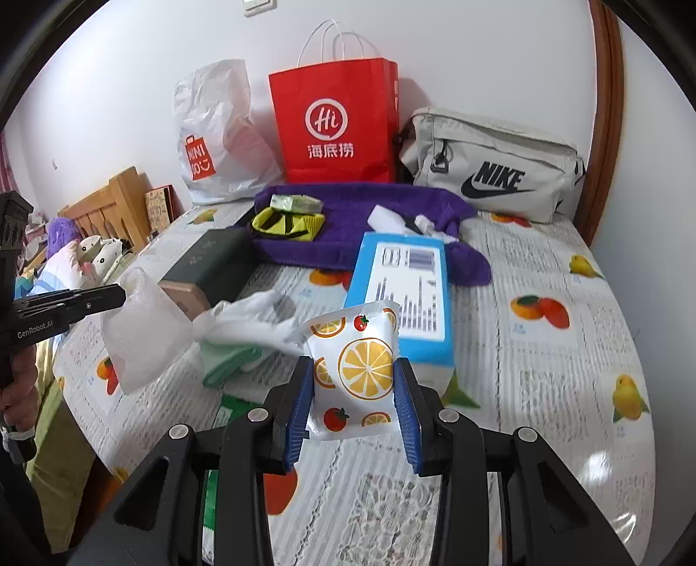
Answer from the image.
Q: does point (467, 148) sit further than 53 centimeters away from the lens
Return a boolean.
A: False
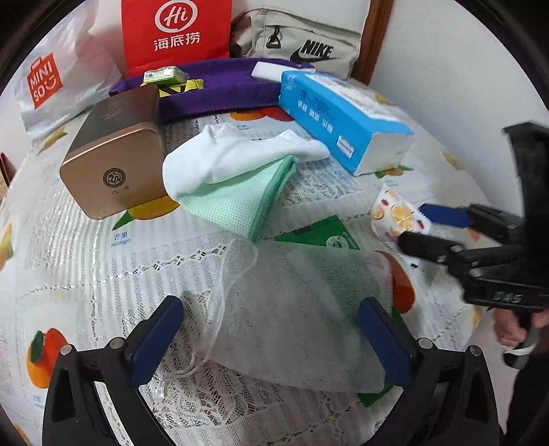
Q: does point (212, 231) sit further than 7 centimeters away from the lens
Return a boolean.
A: True
